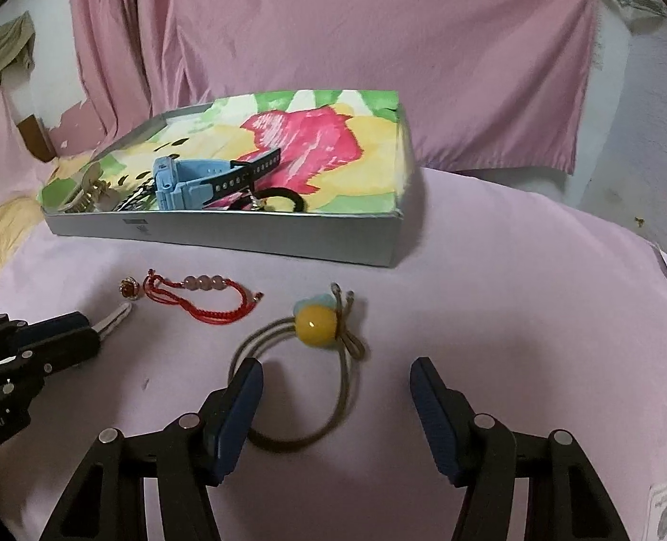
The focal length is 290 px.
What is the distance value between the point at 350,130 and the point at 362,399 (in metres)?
0.27

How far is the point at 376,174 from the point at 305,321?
15.5 centimetres

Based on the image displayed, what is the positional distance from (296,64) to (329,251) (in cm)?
87.8

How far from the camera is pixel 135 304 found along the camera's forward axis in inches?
5.72

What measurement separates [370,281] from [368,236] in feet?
0.08

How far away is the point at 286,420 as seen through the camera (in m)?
0.11

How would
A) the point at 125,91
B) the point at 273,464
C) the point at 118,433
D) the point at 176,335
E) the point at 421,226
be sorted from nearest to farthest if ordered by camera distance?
the point at 118,433
the point at 273,464
the point at 176,335
the point at 421,226
the point at 125,91

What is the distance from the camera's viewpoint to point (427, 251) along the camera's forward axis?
0.566 feet

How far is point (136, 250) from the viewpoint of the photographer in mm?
177

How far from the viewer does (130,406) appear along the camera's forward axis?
10.5cm

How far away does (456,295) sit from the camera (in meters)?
0.15

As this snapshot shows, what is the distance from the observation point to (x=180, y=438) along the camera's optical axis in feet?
0.20

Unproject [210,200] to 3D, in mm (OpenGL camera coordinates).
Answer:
(-86, 50, -189)

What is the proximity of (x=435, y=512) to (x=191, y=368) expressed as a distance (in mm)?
124

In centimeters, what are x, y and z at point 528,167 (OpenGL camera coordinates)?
(76.0, 41.7, -91.0)

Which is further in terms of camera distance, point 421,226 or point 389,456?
point 421,226

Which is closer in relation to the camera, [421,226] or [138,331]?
[138,331]

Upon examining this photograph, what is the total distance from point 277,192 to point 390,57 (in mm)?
809

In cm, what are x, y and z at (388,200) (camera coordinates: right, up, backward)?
(3.7, 4.8, -19.2)

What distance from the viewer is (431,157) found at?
85.8cm

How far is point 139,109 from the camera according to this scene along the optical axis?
3.511 ft

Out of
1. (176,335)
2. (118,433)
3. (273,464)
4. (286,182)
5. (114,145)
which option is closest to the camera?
(118,433)
